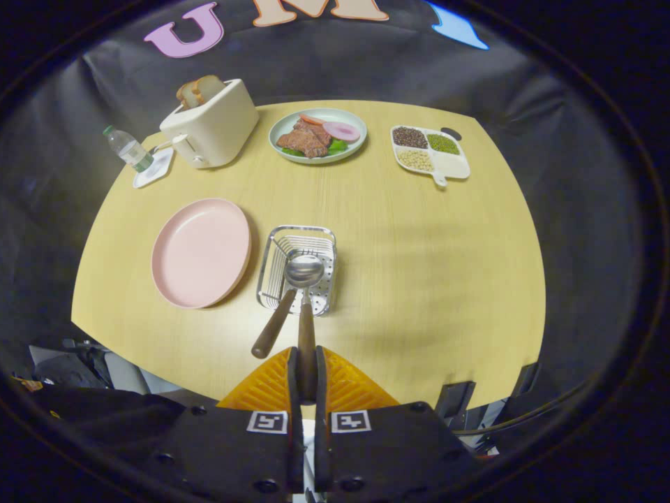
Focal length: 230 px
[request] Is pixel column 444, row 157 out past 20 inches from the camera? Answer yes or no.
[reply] no
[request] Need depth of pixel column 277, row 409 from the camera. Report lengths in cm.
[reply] 6.9 centimeters
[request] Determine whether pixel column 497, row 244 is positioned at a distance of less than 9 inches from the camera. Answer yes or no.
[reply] no
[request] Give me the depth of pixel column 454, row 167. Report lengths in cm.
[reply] 38.3 centimeters
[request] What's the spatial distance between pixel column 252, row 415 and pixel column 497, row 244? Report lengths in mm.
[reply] 440 millimeters
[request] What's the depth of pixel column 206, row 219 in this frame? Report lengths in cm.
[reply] 36.9 centimeters
